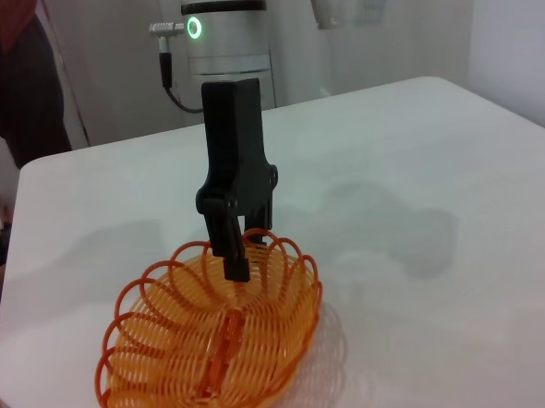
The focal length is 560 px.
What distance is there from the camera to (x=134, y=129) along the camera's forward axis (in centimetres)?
197.1

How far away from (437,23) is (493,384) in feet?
2.302

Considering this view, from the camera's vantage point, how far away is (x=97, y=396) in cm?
37.2

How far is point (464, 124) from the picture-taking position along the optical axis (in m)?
0.709

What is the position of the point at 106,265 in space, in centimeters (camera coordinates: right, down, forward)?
(-15.1, 5.6, 51.4)

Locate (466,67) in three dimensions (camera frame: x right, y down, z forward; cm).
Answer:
(29.9, -21.1, 86.6)

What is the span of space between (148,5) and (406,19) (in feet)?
3.135

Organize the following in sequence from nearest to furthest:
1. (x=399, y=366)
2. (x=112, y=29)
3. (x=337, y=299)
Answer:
(x=399, y=366)
(x=337, y=299)
(x=112, y=29)

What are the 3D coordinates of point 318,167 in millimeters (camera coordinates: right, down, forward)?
(53, -42, 643)

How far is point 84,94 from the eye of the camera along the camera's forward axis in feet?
6.229

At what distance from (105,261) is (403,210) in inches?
11.35

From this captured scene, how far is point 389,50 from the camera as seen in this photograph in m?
1.116

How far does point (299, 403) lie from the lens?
0.365 m

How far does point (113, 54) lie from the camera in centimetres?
180.7

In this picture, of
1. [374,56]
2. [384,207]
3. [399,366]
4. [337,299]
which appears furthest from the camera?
[374,56]

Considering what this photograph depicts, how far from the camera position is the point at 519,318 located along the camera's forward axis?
1.362ft

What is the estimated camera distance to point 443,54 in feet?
3.015

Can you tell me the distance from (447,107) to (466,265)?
0.346m

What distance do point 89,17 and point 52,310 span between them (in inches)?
58.00

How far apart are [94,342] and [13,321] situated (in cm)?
8.1

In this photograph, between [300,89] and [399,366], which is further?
[300,89]

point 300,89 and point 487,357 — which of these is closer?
point 487,357

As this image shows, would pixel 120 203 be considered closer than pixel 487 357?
No
